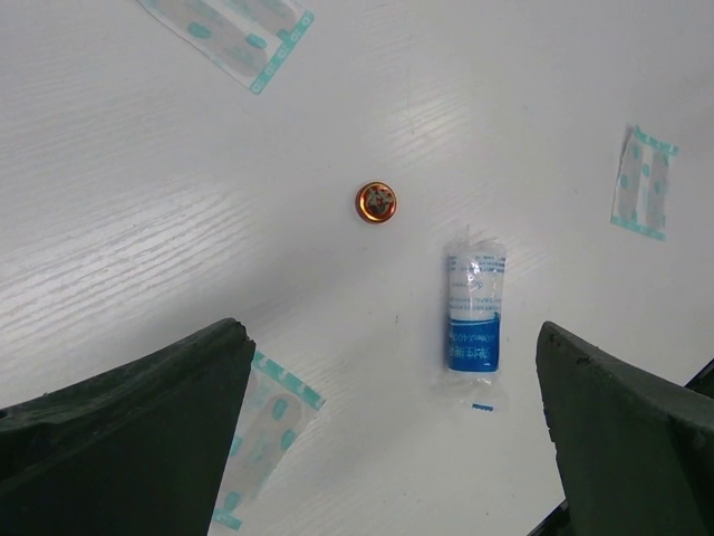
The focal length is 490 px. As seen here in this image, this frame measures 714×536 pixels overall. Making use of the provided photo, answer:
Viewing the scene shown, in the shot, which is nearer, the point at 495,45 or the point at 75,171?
the point at 75,171

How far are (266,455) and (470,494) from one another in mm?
147

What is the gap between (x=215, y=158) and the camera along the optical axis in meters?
0.284

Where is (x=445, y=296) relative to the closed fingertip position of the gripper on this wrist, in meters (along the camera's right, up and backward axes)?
(0.051, -0.001, -0.179)

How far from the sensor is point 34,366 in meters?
0.252

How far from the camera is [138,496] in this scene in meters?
0.093

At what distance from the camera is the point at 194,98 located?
0.923ft

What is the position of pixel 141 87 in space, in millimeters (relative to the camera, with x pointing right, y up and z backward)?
(-115, 97, -273)

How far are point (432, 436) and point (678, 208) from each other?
30.6 centimetres

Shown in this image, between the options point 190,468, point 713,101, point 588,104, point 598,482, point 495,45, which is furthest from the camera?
point 713,101

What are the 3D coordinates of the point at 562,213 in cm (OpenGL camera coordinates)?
(16.1, 4.2, -36.5)

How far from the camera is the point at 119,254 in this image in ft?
0.874

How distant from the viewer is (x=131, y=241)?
26.8 centimetres

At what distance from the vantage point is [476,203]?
339 mm

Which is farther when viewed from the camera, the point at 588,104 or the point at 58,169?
the point at 588,104

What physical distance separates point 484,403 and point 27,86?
324 millimetres

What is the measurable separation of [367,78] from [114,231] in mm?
176

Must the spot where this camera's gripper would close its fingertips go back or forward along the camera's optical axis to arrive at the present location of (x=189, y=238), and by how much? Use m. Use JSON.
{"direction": "forward", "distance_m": 0.128}

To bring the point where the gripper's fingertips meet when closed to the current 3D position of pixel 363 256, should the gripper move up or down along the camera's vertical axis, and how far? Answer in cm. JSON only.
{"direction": "up", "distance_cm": 2.6}

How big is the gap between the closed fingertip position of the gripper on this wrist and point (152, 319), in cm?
17.0

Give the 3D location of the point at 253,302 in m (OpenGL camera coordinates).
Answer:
(-0.059, -0.020, -0.287)

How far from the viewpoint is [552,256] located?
360mm

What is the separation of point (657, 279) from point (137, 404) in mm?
431

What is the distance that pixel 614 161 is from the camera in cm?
38.6

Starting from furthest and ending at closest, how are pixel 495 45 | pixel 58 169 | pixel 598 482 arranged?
1. pixel 495 45
2. pixel 58 169
3. pixel 598 482

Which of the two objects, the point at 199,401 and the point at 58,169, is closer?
the point at 199,401

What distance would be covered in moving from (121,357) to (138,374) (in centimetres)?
18.1
